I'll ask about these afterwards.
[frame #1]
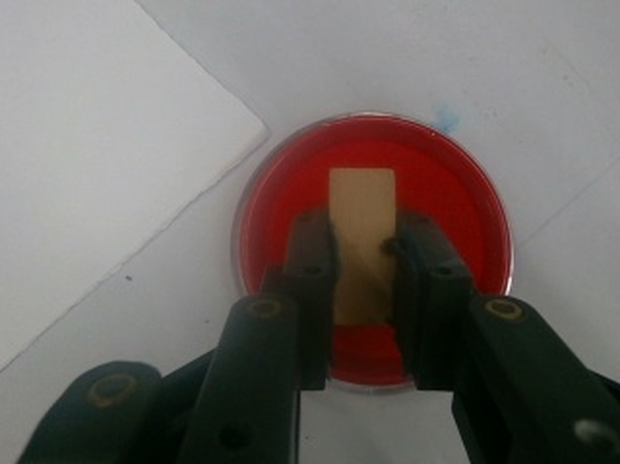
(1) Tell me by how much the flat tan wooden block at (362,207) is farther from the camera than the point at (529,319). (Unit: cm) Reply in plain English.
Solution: 2.6 cm farther.
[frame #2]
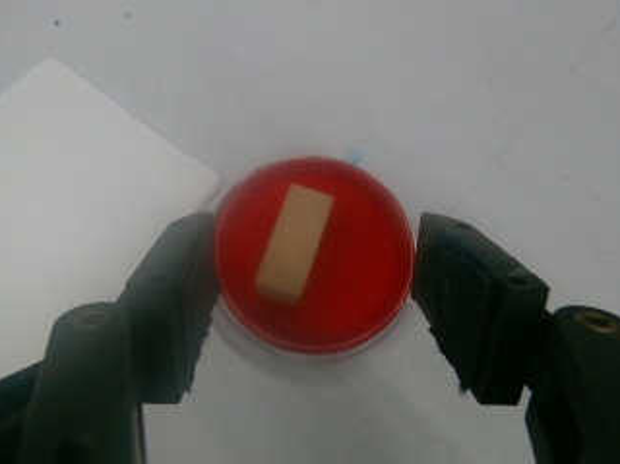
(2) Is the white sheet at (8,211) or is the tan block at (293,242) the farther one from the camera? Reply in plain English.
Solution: The white sheet, by depth.
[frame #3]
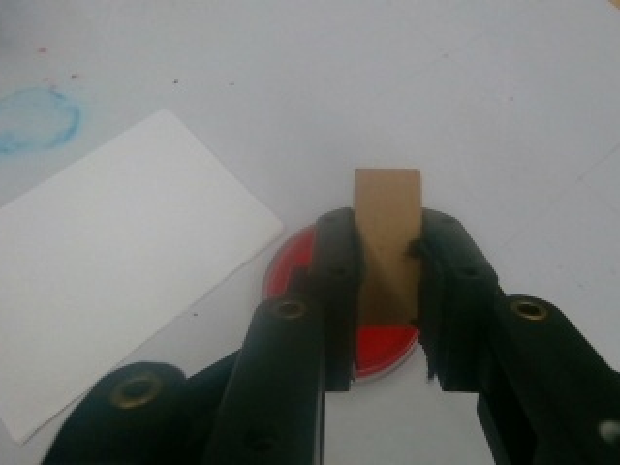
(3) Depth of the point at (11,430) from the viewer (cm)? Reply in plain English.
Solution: Estimated at 18.9 cm.
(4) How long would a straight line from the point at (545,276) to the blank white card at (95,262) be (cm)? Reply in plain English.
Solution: About 23.3 cm, straight-line.
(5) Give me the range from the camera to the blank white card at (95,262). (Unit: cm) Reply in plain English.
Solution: About 21.8 cm from the camera.
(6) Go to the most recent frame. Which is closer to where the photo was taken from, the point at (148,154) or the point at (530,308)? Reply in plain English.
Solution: The point at (530,308), it seems.
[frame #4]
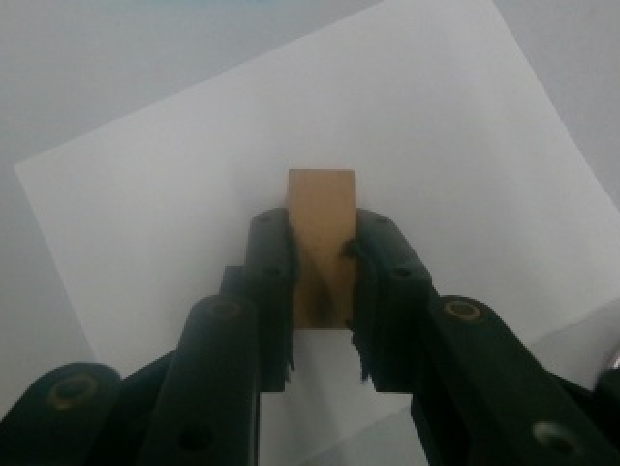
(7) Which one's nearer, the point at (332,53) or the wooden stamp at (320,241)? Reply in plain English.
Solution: The wooden stamp at (320,241), it seems.
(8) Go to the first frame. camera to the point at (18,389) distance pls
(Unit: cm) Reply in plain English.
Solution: Roughly 12.1 cm from the viewpoint.
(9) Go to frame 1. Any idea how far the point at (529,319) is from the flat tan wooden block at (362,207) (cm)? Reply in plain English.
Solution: About 4.0 cm.
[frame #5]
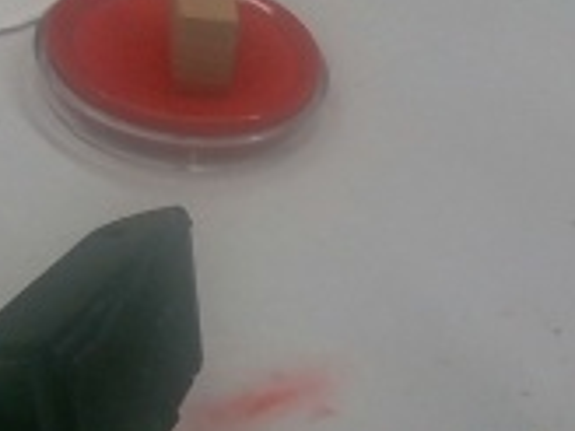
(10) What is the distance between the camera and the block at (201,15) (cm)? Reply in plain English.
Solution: The camera is 19.4 cm from the block at (201,15).
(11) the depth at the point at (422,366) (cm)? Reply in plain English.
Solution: The camera is 17.6 cm from the point at (422,366).
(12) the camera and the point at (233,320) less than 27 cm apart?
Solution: Yep
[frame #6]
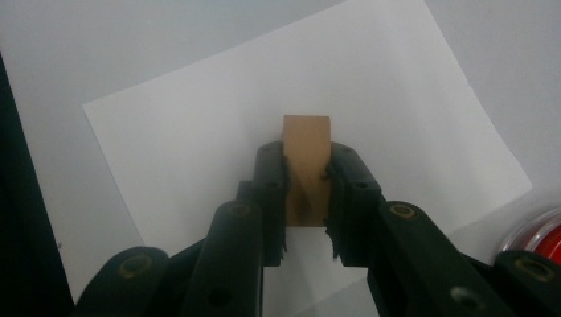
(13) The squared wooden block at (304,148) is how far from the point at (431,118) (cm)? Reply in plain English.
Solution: Estimated: 6.4 cm.
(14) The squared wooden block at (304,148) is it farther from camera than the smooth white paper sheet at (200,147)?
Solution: Nope
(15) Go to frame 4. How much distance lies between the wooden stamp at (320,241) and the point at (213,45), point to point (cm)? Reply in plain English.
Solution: That's roughly 7.0 cm.
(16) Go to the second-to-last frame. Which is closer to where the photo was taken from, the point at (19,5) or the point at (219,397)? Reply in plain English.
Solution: The point at (219,397) is nearer.
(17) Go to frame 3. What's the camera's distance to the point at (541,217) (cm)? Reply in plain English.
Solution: Around 23.1 cm.
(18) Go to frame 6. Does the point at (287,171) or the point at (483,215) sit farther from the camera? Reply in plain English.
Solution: The point at (483,215) is the more distant one.
